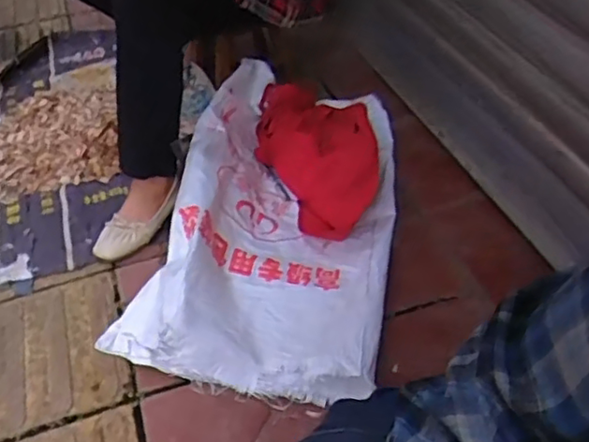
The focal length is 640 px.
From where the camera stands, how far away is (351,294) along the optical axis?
1.16 metres

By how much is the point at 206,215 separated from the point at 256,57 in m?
0.55

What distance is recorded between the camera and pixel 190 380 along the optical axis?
3.379 feet

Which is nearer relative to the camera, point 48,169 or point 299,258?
point 299,258

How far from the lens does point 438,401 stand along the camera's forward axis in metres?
0.39

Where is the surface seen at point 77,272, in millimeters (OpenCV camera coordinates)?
(-417, 100, 1219)

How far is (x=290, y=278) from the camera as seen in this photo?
1.17 metres

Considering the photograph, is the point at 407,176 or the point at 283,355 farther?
the point at 407,176

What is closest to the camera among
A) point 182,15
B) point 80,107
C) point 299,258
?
point 299,258

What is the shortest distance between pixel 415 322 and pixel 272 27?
752 mm

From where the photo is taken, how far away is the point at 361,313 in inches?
44.00

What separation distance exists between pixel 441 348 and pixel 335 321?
18.3 centimetres

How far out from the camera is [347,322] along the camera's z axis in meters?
1.10

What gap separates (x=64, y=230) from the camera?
130.9cm

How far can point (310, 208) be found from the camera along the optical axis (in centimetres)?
134.9

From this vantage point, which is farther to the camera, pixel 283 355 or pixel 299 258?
pixel 299 258

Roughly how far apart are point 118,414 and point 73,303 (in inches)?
10.39

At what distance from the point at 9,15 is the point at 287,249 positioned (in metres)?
1.49

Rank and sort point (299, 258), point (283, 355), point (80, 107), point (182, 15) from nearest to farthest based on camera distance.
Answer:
point (283, 355), point (299, 258), point (182, 15), point (80, 107)

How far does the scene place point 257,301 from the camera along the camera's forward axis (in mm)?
1116

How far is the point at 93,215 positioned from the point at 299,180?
0.44 meters

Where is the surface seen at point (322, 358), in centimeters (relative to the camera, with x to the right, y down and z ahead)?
(4.5, 21.7, 101.2)

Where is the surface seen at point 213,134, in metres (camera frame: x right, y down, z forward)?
(-0.169, -0.181, 1.334)
